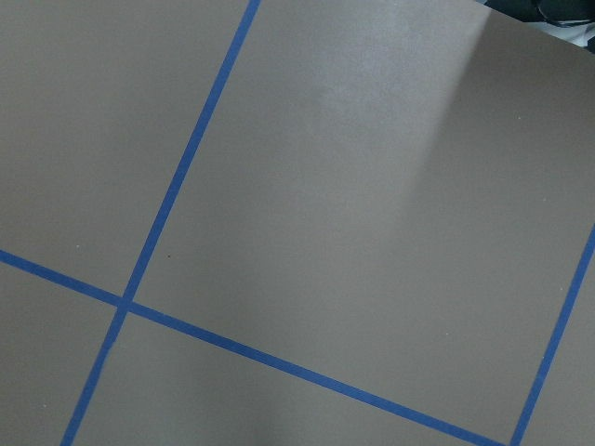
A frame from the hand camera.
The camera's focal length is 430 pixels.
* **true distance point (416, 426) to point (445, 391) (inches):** 1.7
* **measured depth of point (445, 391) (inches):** 16.4
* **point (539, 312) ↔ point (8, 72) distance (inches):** 22.0
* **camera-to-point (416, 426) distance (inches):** 16.3
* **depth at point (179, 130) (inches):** 16.0
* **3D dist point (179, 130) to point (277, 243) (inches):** 5.6
